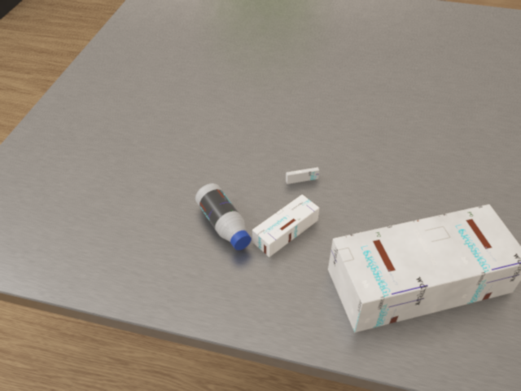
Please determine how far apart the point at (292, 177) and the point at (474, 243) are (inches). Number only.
12
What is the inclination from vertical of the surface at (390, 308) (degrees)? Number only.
0
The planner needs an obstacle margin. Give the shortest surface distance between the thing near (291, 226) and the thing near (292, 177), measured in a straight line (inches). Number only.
2
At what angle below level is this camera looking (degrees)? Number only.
48
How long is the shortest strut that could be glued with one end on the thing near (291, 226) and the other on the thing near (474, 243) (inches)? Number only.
3
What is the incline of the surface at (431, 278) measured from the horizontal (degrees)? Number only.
0
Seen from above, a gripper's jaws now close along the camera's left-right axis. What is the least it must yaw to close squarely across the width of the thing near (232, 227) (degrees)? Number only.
31
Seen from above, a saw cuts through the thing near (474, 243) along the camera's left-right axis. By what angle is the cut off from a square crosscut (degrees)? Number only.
75
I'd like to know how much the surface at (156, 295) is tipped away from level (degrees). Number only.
0
